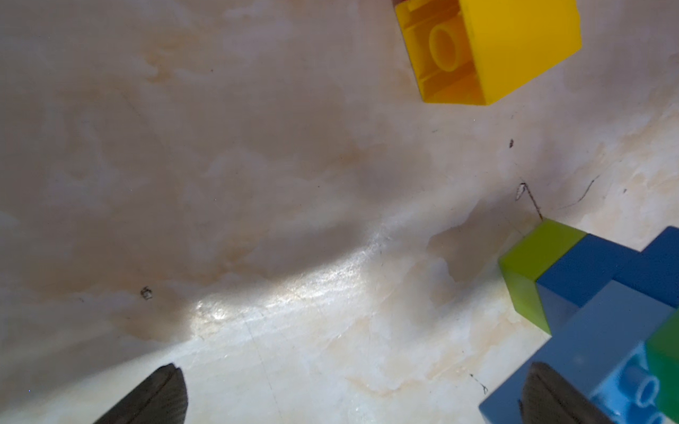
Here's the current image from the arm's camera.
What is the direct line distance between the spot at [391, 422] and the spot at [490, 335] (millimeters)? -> 57 mm
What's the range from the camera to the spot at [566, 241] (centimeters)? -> 14.4 cm.
